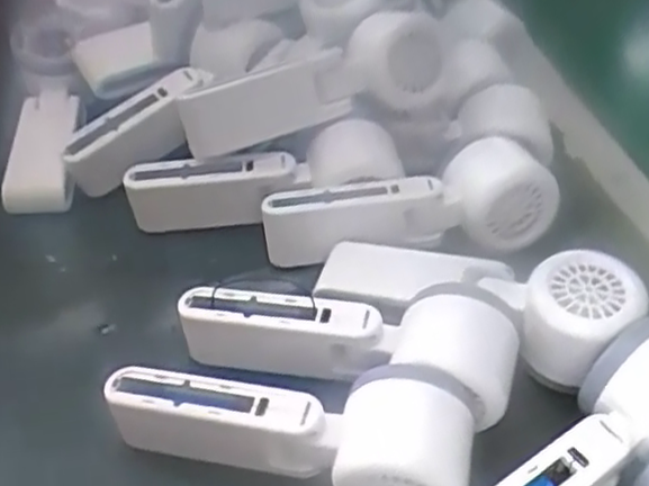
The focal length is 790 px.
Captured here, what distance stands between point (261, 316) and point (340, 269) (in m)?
0.066

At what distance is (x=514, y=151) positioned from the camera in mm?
435

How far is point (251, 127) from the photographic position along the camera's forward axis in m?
0.490

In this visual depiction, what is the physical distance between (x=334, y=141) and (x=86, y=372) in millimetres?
193

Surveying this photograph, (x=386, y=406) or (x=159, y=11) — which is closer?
(x=386, y=406)

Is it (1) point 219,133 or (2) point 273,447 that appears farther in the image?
(1) point 219,133

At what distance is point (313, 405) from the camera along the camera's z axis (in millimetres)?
347

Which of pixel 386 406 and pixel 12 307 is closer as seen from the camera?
pixel 386 406

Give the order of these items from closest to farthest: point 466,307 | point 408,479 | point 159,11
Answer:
1. point 408,479
2. point 466,307
3. point 159,11

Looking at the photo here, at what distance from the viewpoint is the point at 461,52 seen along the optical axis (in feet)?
1.593

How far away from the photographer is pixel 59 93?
0.509 m

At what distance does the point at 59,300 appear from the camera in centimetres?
46.4

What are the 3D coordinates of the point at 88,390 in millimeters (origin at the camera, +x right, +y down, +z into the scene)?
(-121, 76, 401)

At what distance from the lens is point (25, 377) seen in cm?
41.8

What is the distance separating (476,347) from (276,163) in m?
0.166

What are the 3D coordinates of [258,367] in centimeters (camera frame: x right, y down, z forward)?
(-3.4, 6.4, 40.1)

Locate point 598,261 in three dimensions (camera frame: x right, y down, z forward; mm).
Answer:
(137, 9, 395)

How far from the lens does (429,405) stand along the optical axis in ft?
1.131

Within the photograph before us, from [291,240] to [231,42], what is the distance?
0.422 feet

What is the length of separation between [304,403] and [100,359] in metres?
0.134

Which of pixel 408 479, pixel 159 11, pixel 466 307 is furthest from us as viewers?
pixel 159 11

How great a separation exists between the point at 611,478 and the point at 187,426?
192 mm

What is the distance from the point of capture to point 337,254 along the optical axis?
440 mm
